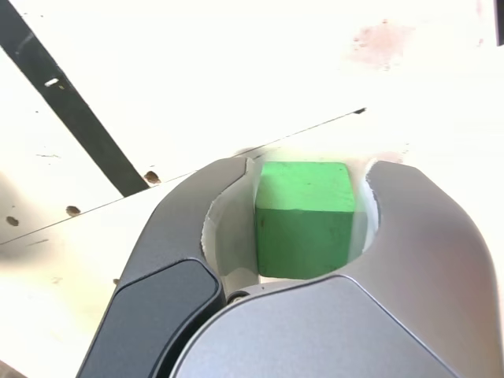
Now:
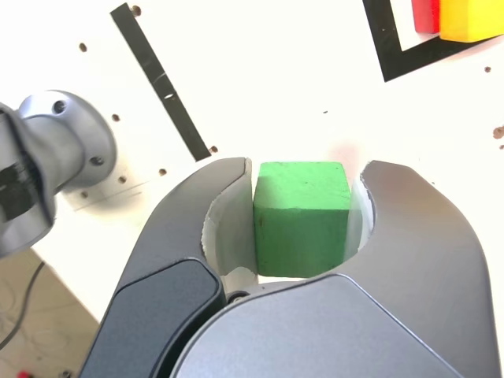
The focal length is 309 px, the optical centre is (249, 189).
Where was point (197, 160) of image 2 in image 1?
[124, 194]
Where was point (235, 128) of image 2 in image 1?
[184, 142]
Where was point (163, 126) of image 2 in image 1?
[56, 137]
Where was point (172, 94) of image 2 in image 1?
[58, 77]
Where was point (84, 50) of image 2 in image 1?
out of view
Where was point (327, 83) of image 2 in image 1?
[366, 52]
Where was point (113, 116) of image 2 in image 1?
out of view
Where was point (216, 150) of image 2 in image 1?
[155, 178]
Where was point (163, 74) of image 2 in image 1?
[30, 37]
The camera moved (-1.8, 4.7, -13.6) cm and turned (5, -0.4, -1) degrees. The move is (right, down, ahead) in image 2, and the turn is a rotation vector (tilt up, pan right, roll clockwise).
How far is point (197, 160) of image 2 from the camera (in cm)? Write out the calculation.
In image 1: (124, 194)
Lens distortion: small
Corrected for the turn = (124, 194) rotated by (-5, 0.4, 1) degrees = (126, 219)
Disparity in x = 126 − 197 = -71 px
Pixels from centre = 126 − 249 = -123 px
Depth = (focal length × move right − pixels from centre × move ahead) ÷ disparity = (309 × (-1.8) − (-123) × (-13.6)) ÷ (-71) = (-556.2 − 1672.8) ÷ (-71) = -2229 ÷ (-71) = 31.4 cm
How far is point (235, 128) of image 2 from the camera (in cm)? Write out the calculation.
In image 1: (184, 142)
Lens distortion: small
Corrected for the turn = (184, 142) rotated by (-5, 0.4, 1) degrees = (187, 168)
Disparity in x = 187 − 235 = -48 px
Pixels from centre = 187 − 249 = -62 px
Depth = (focal length × move right − pixels from centre × move ahead) ÷ disparity = (309 × (-1.8) − (-62) × (-13.6)) ÷ (-48) = (-556.2 − 843.2) ÷ (-48) = -1399.4 ÷ (-48) = 29.2 cm
